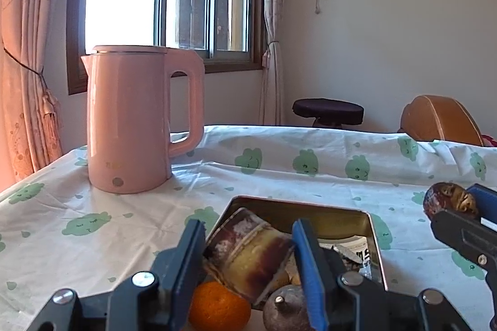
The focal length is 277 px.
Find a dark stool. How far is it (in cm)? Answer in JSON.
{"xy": [329, 110], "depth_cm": 202.6}
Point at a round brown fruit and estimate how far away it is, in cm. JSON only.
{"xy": [288, 315], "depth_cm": 15.5}
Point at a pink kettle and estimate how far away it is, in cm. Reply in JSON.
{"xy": [139, 124], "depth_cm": 36.5}
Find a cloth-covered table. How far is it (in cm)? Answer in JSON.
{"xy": [31, 255], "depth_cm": 21.6}
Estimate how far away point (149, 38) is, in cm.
132.8
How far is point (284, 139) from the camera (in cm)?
48.1
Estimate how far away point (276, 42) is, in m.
2.256
